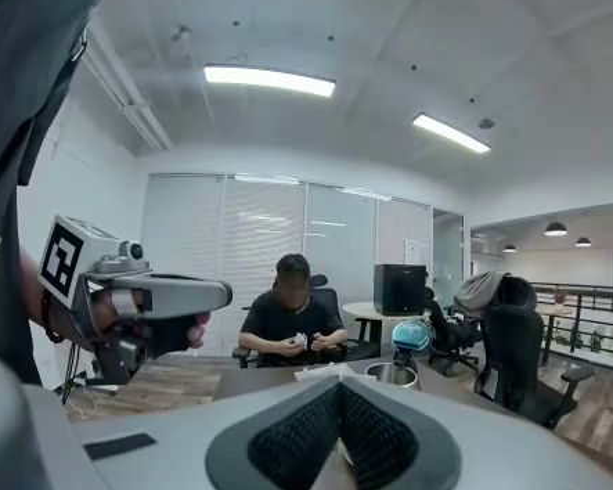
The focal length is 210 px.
- Tell me: the surface at x=462, y=356 or the surface at x=443, y=164, which is nearer the camera?
- the surface at x=462, y=356
- Distance of the surface at x=263, y=252 from the lens? Use feet.
- 9.0 ft
- Is the surface at x=338, y=201 at less than 6 ft from the camera?
- no
- Which is closer: the surface at x=404, y=242, the surface at x=540, y=314?
- the surface at x=540, y=314
- How far is the surface at x=284, y=241 from the surface at x=443, y=164? Use feet.
- 10.8 ft
